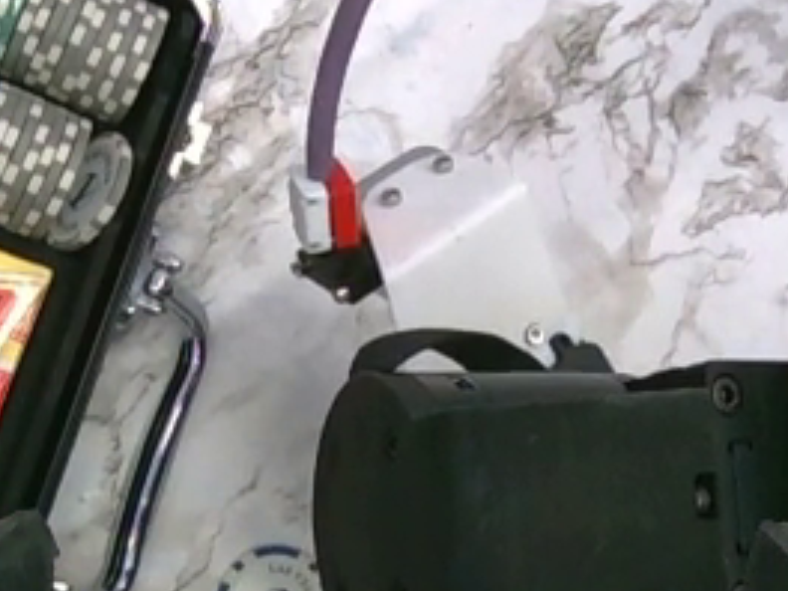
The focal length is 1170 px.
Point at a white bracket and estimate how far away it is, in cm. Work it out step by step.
Position in the image: (455, 234)
Edges: (426, 150), (486, 328)
Span in pixels = √((486 - 426)² + (328 - 150)²) = 188 px
Physical span ≈ 5.3 cm
Distance = focal length · physical span / span in pixels = 1170 · 5.3 / 188 = 33.0 cm
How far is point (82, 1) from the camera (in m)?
0.343
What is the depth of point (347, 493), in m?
0.230
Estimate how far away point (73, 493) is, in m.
0.373
